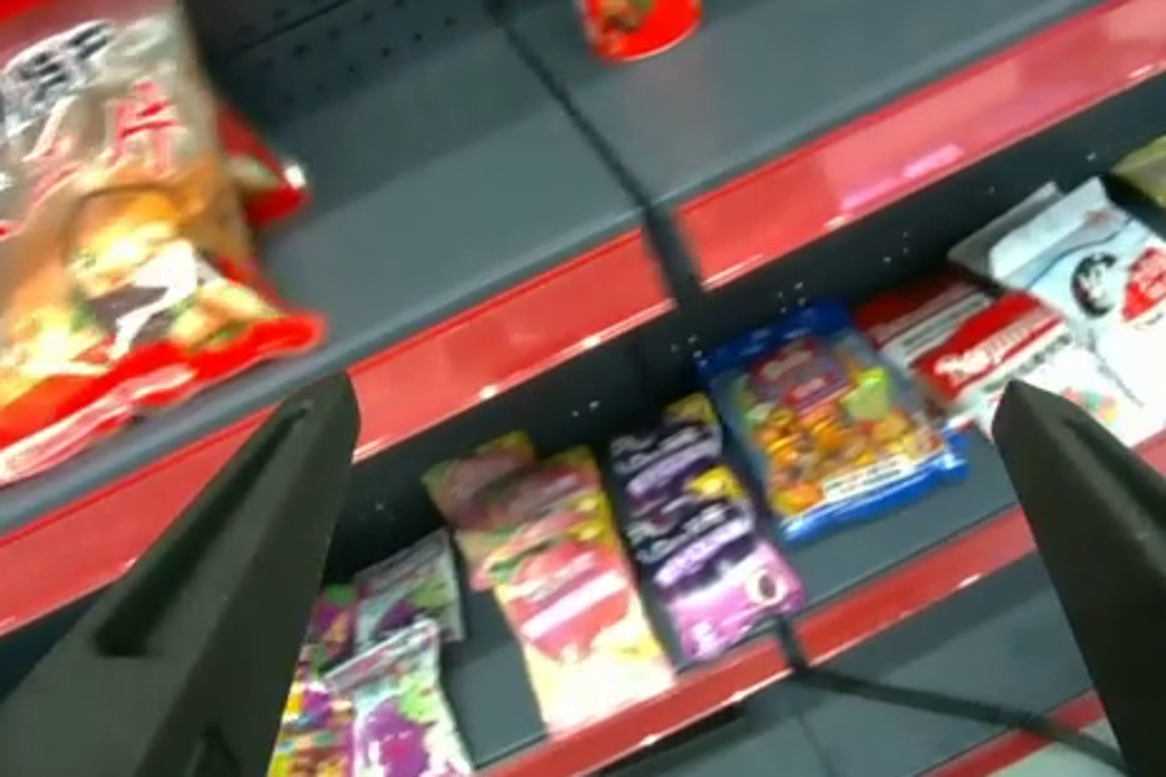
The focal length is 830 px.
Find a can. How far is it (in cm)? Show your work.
Pixel: (662, 21)
Edges: (584, 18), (700, 18)
Size in pixels = 700 - 584 = 116 px
True size: about 6.7 cm
Depth = focal length * true size / size in pixels = 830 * 6.7 / 116 = 47.9 cm
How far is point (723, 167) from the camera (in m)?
0.381
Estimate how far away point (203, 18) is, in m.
0.534
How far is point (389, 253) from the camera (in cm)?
42.8
